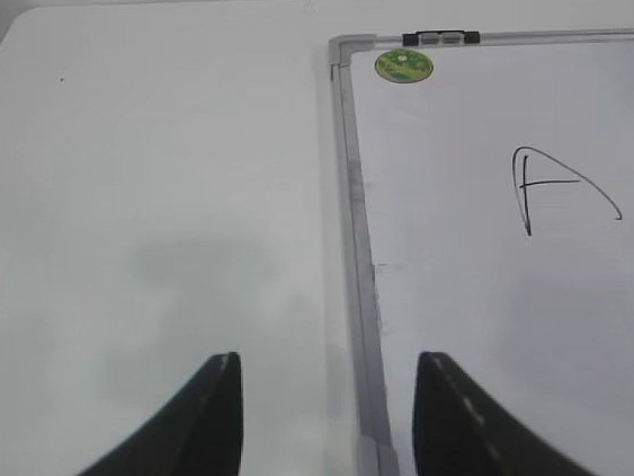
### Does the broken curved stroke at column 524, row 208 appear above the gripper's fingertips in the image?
yes

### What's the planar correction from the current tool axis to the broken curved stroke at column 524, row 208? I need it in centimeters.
15.2 cm to the right / 4.8 cm down

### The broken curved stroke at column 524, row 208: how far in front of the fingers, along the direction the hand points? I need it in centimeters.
30.5 cm

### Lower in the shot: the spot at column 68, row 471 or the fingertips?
the spot at column 68, row 471

